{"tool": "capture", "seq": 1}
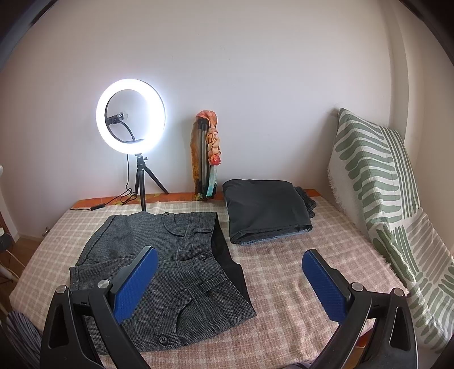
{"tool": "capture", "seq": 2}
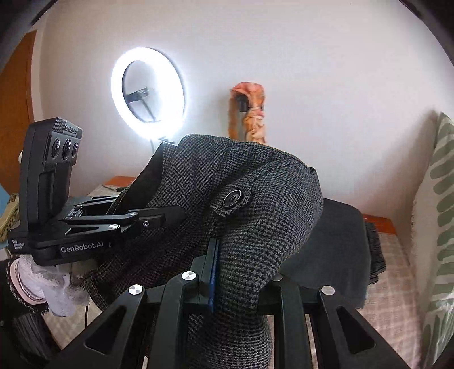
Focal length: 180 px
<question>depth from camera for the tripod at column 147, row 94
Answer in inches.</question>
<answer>16.4</answer>
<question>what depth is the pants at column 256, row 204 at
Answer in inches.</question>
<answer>4.5</answer>
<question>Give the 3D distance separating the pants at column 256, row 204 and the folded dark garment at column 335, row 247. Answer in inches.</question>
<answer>9.6</answer>
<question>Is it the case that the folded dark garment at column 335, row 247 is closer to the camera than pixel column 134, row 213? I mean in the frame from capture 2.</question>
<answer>No</answer>
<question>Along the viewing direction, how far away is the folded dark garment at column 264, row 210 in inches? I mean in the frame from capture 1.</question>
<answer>19.6</answer>
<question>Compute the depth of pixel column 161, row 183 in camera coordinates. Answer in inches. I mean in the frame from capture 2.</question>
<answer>6.3</answer>
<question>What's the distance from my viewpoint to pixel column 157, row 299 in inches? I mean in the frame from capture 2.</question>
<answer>2.6</answer>
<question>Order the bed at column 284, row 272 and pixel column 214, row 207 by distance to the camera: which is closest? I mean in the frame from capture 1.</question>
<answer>bed at column 284, row 272</answer>
